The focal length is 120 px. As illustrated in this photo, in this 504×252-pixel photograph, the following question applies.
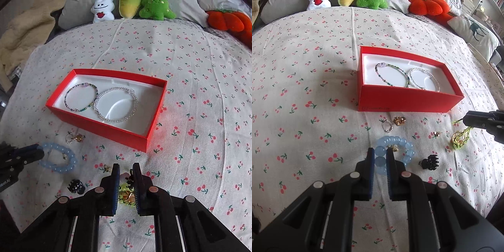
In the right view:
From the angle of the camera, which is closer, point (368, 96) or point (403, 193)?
point (403, 193)

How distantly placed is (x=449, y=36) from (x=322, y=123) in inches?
24.45

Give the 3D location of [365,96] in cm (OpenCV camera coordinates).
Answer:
(-1.6, -3.6, 14.2)

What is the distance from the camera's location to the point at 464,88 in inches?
10.60

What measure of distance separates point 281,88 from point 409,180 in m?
0.230

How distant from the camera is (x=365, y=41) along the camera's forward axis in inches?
9.19

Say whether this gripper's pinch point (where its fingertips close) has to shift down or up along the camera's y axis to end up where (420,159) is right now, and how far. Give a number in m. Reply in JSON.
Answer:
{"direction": "down", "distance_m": 0.020}

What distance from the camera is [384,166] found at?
0.126 meters

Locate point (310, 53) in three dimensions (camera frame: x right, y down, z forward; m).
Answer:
(-0.146, -0.154, 0.191)

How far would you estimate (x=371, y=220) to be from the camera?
112mm

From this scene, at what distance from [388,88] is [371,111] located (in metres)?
0.052

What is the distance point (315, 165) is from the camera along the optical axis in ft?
0.421

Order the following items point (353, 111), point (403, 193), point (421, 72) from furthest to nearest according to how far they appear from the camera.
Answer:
point (421, 72) → point (353, 111) → point (403, 193)

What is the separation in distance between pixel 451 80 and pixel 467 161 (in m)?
0.161

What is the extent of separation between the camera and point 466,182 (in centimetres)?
15.3

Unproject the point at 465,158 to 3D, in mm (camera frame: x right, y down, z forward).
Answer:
(166, 64, 177)

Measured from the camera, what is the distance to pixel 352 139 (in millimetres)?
152

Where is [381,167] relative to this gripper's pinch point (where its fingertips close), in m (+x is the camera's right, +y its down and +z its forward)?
(0.003, 0.015, -0.005)

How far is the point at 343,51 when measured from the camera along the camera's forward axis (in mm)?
209

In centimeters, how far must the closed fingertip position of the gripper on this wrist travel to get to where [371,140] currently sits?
3.2

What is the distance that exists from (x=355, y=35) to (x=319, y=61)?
0.446 feet

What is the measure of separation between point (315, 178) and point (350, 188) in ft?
0.281

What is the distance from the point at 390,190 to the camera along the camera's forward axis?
70 millimetres

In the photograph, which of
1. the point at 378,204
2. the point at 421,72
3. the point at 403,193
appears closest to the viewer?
the point at 403,193

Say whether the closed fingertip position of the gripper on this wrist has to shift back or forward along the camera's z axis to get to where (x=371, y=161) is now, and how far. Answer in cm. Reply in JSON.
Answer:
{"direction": "back", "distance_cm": 3.4}

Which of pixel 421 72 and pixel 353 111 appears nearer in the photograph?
pixel 353 111

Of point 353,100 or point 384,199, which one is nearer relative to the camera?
point 384,199
